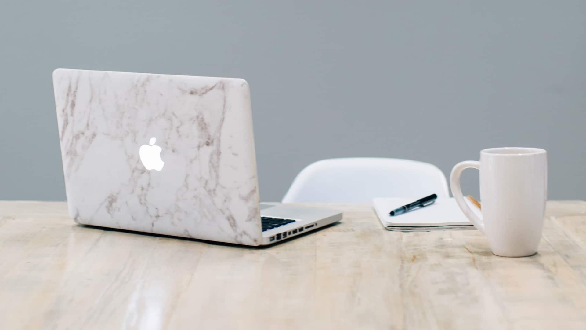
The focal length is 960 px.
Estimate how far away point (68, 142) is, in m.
1.49
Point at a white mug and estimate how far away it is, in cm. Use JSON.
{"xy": [508, 197], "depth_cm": 127.5}
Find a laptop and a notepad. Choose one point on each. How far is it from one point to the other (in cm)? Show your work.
Laptop: at (168, 158), depth ≈ 138.9 cm
Notepad: at (424, 215), depth ≈ 150.8 cm
Offset in the image plane ≈ 39.8 cm
Depth offset = 150.8 - 138.9 = 11.9 cm
Total distance = sqrt(offset in the image plane^2 + depth offset^2) = sqrt(39.8^2 + 11.9^2) = 41.5 cm
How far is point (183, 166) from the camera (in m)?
1.38
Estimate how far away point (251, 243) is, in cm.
135.5
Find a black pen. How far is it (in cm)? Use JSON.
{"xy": [414, 205], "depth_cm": 155.5}
